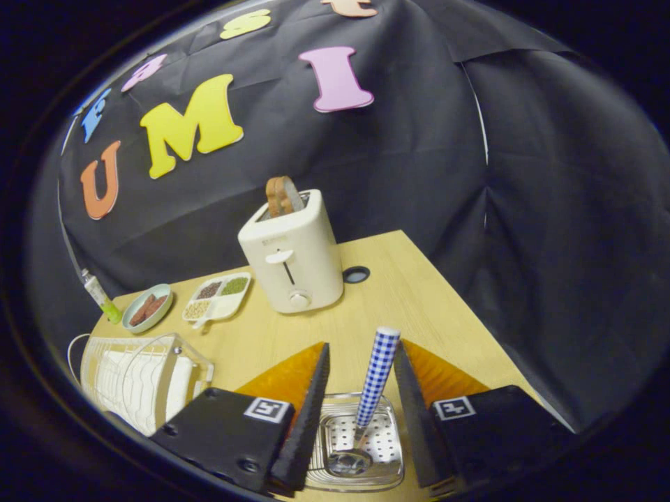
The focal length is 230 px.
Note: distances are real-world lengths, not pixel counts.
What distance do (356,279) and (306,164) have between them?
37.3 centimetres

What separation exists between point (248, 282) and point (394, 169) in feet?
1.636

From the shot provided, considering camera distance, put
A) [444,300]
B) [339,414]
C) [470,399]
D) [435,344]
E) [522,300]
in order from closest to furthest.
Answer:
[470,399], [339,414], [435,344], [444,300], [522,300]

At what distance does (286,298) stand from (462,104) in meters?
0.760

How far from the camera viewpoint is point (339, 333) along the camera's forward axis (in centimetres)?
29.3

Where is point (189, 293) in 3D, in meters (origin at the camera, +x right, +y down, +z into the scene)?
(-0.410, 0.130, 0.516)

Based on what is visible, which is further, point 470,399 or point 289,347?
point 289,347

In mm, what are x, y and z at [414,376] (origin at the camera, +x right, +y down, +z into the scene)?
(37, 72, 90)

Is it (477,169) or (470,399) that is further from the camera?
(477,169)

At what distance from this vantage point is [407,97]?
0.467 m

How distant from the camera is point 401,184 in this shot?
0.591 meters

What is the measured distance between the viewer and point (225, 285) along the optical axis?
474 millimetres

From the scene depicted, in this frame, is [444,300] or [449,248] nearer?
[444,300]

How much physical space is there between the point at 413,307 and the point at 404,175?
1.474 ft

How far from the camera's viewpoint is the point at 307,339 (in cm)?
29.7

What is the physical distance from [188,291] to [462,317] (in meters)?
0.654

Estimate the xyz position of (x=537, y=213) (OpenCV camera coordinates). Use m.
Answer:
(0.525, -0.123, 0.399)

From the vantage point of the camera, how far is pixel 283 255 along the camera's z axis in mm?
284

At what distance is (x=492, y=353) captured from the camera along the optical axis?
0.183 metres

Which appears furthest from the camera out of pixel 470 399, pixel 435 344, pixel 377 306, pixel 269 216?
pixel 269 216

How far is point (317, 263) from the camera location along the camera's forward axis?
306 millimetres

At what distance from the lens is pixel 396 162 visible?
0.562 m

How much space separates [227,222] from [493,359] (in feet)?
2.250
